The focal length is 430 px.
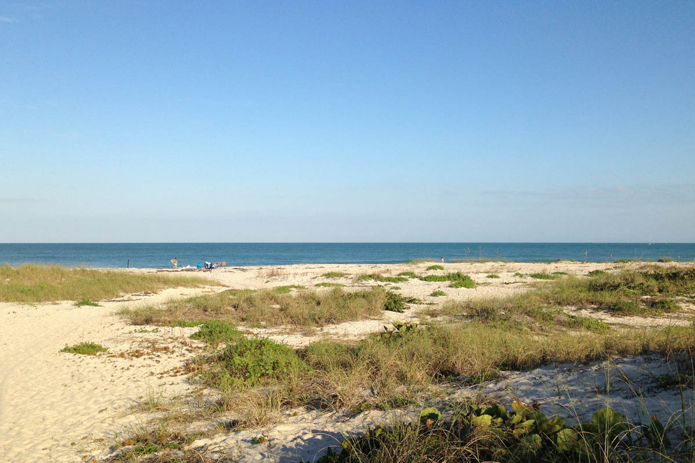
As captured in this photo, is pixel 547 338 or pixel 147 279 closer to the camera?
pixel 547 338

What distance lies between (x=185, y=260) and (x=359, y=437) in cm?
8153

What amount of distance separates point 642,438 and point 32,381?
997 cm

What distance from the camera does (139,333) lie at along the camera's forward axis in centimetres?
1234

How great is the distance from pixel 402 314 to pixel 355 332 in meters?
3.10

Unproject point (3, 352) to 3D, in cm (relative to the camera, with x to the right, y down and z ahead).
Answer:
(-866, 305, 1075)

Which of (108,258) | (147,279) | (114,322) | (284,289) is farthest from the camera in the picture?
(108,258)

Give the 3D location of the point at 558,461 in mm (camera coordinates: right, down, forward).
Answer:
(1710, 1865, 3461)

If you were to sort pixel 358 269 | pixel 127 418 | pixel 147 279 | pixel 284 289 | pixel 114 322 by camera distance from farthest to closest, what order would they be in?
pixel 358 269 → pixel 147 279 → pixel 284 289 → pixel 114 322 → pixel 127 418

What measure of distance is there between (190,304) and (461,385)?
499 inches

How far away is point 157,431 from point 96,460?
0.67 metres

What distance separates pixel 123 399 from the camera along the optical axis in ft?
23.4

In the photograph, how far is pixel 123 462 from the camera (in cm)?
466

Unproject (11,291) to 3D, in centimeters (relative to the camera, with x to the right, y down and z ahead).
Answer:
(-1491, 266, 1895)

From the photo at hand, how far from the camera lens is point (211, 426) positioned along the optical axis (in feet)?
17.9

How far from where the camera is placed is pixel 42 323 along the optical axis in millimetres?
14141

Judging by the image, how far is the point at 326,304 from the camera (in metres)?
14.4

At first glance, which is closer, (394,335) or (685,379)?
(685,379)

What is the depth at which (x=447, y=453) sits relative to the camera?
3777mm

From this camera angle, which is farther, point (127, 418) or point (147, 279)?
point (147, 279)

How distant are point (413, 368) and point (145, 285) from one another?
66.8 ft

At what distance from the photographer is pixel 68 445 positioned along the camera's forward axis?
5.41 m

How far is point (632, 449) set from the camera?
3494 millimetres
